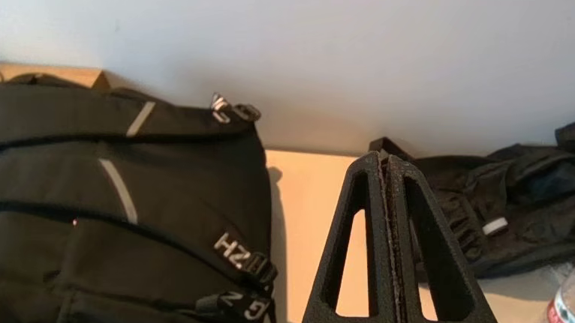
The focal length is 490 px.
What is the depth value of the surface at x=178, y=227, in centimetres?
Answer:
The depth is 52 cm.
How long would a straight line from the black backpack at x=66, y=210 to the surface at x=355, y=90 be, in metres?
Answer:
About 0.42 m, straight-line.
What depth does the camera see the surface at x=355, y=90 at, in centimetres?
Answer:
Around 73 cm.
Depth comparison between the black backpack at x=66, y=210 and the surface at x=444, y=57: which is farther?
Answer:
It would be the surface at x=444, y=57.
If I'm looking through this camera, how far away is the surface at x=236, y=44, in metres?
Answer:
Depth: 0.71 m.
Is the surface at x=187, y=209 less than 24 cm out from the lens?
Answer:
Nope
